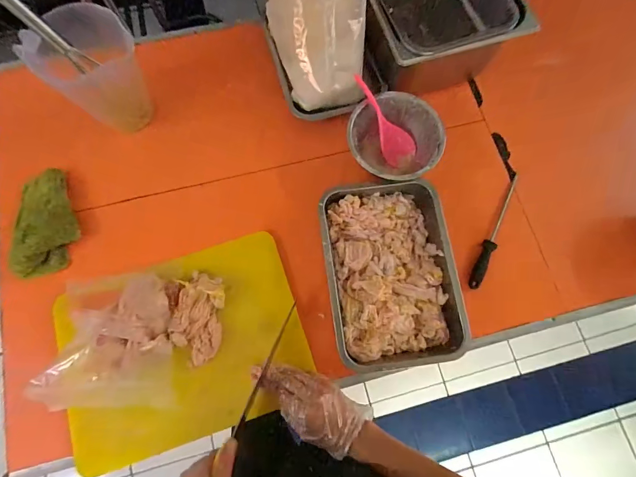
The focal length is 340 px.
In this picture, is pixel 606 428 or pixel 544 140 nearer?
pixel 544 140

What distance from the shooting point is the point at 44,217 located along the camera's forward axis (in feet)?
1.975

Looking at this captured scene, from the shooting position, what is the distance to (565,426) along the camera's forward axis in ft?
4.174

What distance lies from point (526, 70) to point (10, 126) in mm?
1291

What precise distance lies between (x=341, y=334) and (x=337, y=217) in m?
0.202

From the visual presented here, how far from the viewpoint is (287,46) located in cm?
57.8

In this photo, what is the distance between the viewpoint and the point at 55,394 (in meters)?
0.488

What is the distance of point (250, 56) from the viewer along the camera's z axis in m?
0.748

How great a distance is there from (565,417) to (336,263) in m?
1.273

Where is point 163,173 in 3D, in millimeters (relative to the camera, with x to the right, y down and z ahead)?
(-356, -149, 794)

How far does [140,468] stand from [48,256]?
3.526 feet

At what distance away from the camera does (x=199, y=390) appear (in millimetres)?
561

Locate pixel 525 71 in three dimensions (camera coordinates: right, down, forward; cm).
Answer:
(61.2, -49.1, 101.2)

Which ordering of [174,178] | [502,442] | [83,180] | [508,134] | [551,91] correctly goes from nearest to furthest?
[83,180] → [174,178] → [551,91] → [508,134] → [502,442]

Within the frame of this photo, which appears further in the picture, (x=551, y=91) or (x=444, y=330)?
(x=551, y=91)

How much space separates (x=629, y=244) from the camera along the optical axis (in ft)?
2.309

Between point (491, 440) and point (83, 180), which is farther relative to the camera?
point (491, 440)

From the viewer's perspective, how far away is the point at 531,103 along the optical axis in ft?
3.386

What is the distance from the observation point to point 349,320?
0.564 metres

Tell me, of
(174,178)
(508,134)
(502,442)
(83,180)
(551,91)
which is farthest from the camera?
(502,442)

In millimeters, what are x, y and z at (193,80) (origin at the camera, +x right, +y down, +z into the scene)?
(-275, -349, 759)

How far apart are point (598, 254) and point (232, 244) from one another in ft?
2.613

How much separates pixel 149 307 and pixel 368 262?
0.375m
